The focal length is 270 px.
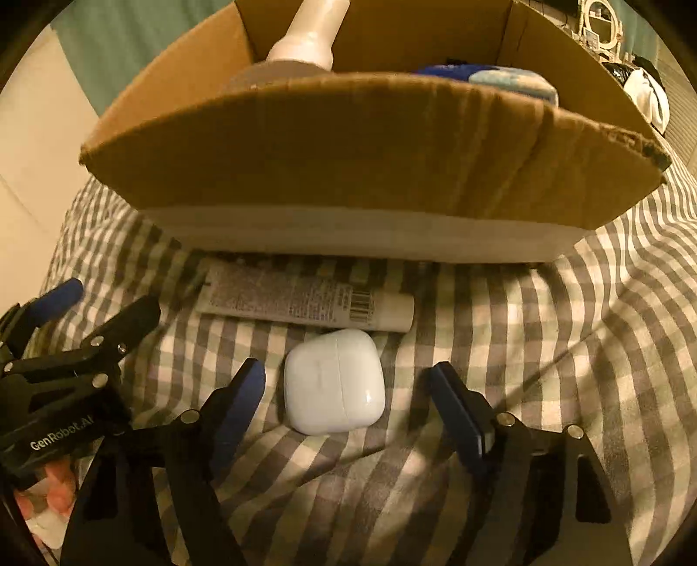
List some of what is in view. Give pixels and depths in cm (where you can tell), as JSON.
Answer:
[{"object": "white bottle", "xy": [312, 32]}, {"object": "white tube", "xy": [304, 302]}, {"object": "blue tissue pack", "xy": [509, 80]}, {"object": "white earbud case", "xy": [334, 381]}, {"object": "cardboard box", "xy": [370, 144], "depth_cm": 4.9}]

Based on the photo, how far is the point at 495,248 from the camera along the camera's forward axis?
83 mm

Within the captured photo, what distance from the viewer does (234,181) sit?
0.205 feet

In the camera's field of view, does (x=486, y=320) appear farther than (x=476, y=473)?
Yes

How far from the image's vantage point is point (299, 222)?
0.265 ft

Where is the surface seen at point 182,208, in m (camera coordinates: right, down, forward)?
(-0.056, -0.028, 0.074)

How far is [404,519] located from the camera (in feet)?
0.21

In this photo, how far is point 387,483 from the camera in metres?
0.08

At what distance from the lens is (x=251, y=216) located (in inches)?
3.09

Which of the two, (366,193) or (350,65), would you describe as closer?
(366,193)

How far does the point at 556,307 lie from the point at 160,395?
0.21 metres

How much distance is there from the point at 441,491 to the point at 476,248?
3.40 inches

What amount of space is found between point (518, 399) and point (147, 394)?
19.0 cm

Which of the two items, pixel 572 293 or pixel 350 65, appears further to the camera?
pixel 350 65

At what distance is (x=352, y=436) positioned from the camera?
0.10 meters

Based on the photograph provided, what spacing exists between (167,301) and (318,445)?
0.12 m

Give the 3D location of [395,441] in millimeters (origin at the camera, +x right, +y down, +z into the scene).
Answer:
(19, 60, 94)

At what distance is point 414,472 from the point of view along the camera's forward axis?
8.1 centimetres
